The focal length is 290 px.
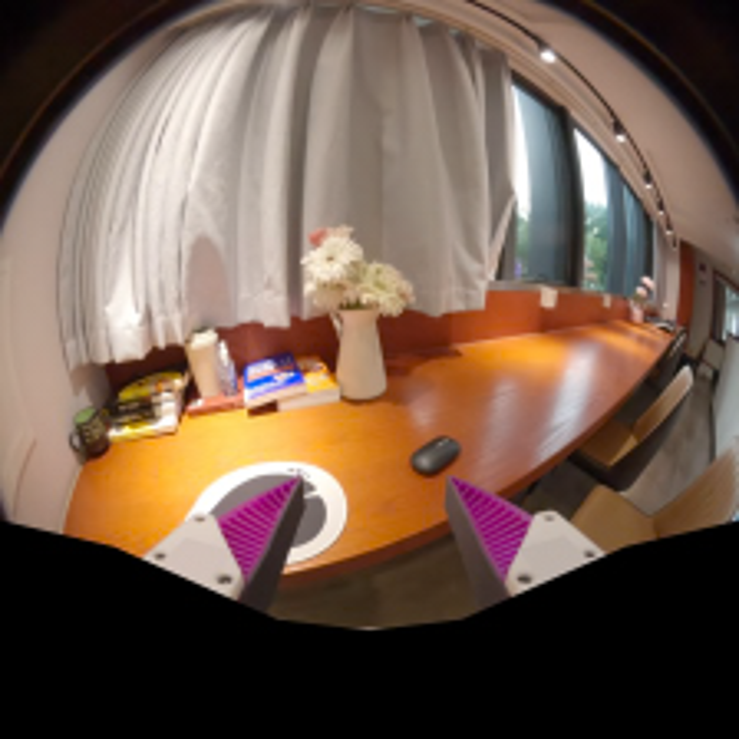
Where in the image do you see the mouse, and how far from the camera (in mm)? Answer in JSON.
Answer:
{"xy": [433, 453], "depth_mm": 461}

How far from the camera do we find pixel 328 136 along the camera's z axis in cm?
52.9

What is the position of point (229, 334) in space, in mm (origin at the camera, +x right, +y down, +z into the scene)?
(-388, -93, 727)

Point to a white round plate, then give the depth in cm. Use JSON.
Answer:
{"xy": [331, 522], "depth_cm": 36.3}

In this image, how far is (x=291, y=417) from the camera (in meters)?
0.621

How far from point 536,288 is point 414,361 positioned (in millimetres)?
724

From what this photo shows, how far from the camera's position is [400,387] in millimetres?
744

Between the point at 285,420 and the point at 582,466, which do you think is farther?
the point at 582,466

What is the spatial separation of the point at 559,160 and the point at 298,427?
6.244 feet

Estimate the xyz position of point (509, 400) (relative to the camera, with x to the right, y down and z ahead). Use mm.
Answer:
(351, 81, 665)

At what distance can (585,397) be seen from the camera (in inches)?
25.74

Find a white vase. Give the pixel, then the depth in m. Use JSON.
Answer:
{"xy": [361, 351], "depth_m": 0.659}

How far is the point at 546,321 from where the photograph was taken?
1.215 m

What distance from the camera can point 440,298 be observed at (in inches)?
28.97

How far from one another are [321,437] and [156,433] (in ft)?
1.315

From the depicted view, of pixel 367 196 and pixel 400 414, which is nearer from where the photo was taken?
pixel 400 414

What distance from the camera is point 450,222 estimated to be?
69.8cm

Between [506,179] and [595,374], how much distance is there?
0.781 meters

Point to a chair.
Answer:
(638, 437)

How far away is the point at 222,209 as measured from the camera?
519 mm

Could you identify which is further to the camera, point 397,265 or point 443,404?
point 397,265
